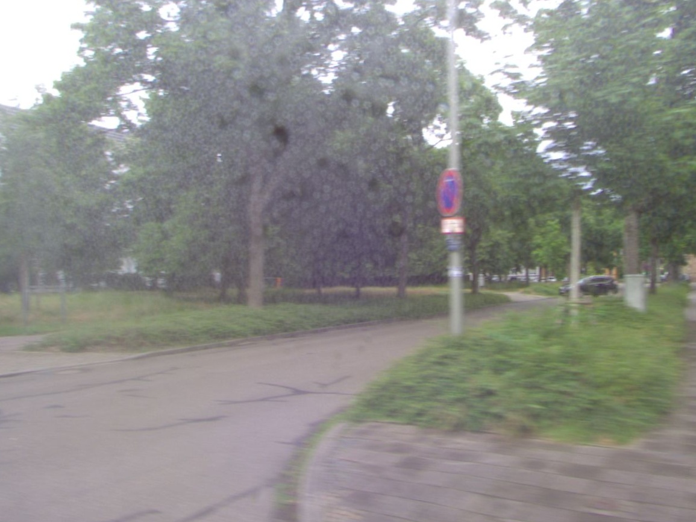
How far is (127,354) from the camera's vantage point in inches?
508

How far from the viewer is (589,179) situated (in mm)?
9999

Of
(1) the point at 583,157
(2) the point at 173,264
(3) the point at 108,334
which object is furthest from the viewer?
(2) the point at 173,264

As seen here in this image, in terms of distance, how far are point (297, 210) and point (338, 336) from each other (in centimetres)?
917

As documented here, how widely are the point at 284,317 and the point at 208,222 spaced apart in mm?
9191

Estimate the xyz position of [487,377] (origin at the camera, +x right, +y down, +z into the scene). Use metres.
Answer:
(1.42, 1.14, 5.99)

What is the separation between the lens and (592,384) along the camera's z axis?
5.59m

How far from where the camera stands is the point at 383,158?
21.5m

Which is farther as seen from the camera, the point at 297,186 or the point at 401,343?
the point at 297,186

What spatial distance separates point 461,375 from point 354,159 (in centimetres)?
1620

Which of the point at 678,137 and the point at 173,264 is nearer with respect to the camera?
the point at 678,137

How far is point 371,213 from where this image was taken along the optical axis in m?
31.5

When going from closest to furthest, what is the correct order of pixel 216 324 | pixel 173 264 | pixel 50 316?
1. pixel 216 324
2. pixel 50 316
3. pixel 173 264

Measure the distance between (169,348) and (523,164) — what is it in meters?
8.80

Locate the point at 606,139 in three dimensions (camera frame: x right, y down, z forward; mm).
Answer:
(4524, -2038, 10443)

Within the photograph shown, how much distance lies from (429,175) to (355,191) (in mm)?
7303

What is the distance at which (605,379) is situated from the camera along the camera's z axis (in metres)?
5.59

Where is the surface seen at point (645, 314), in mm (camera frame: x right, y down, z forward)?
(5947, 1030, 11816)

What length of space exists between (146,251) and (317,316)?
35.7 ft

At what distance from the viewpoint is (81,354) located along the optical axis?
1262 cm

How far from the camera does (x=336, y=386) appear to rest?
8800mm

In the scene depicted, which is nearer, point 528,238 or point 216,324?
point 216,324

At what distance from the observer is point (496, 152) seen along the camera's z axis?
1160 centimetres
